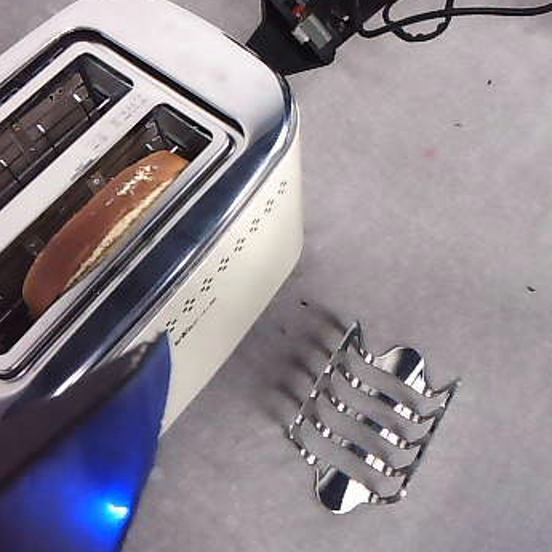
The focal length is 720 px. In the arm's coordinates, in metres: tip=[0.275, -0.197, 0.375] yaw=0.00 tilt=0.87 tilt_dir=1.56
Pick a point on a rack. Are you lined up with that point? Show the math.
Rack: pixel (372, 412)
Where the gripper would land if it went straight down: (362, 544)
Error right in the picture: about 0.006 m
Error up in the picture: about 0.080 m
Picture right, in the arm's axes = (cos(yaw), sin(yaw)) = (cos(0.00), sin(0.00)) = (1.000, 0.000)
Picture up, in the arm's axes = (-sin(yaw), cos(yaw)) = (0.000, 1.000)
Move = error right * picture right + error up * picture up = 0.006 * (1.000, 0.000) + 0.080 * (0.000, 1.000) = (0.006, 0.080) m
New position = tip + move = (0.275, -0.197) + (0.006, 0.080) = (0.281, -0.117) m
Distance to move = sqrt(0.006^2 + 0.080^2) = 0.080 m
Lined up (within 0.02 m)? 0.080 >= 0.02, so no
